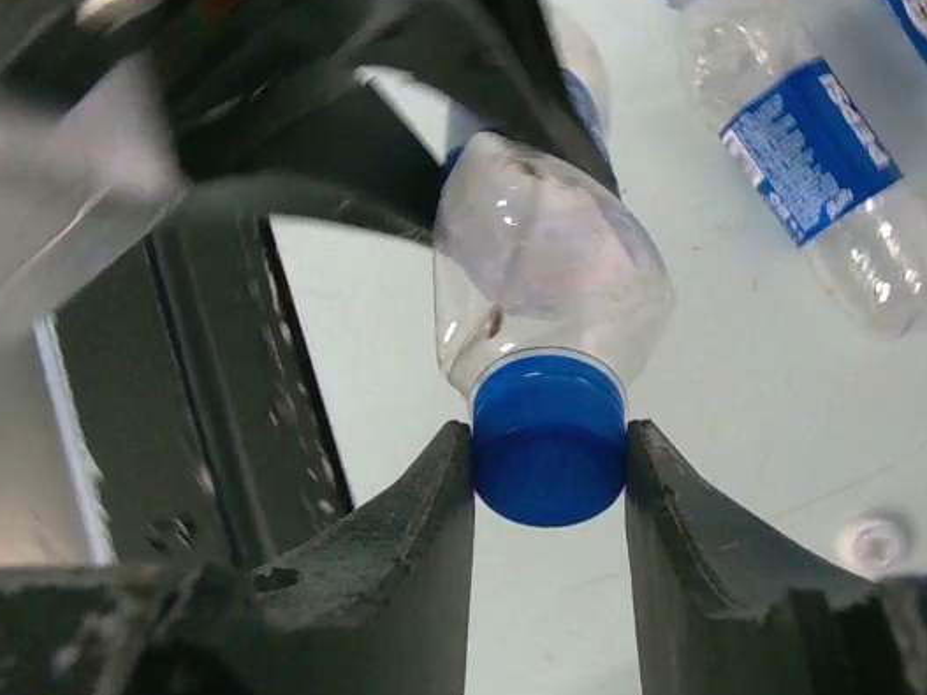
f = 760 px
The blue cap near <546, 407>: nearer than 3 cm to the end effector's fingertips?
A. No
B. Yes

B.

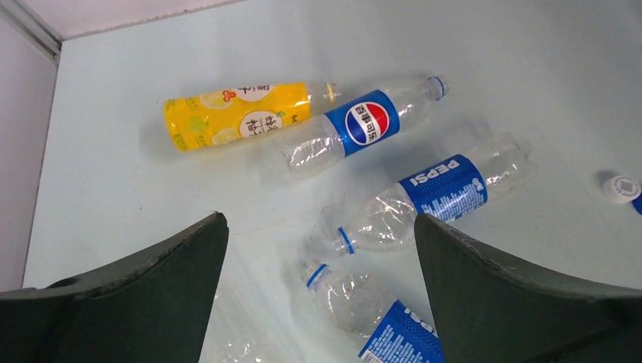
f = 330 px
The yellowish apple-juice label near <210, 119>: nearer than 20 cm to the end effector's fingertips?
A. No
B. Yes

A.

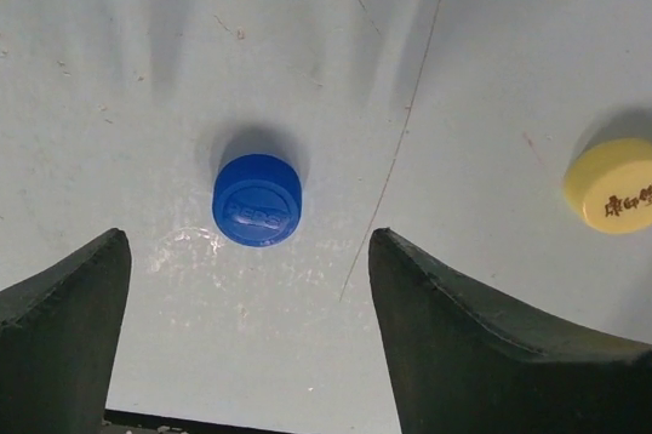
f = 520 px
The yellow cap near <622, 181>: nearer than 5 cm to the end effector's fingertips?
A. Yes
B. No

B.

